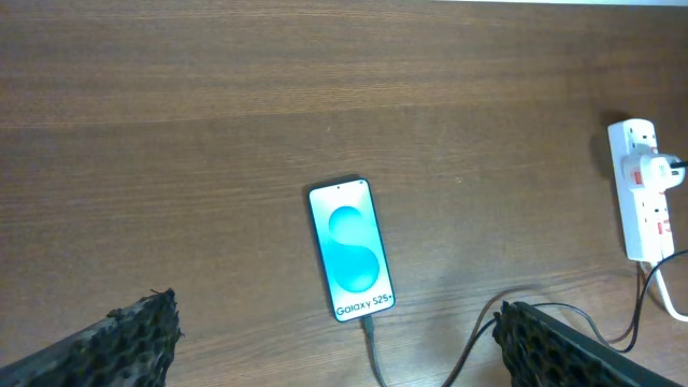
The distance separating the phone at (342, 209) from the fingertips is 12.5 inches.
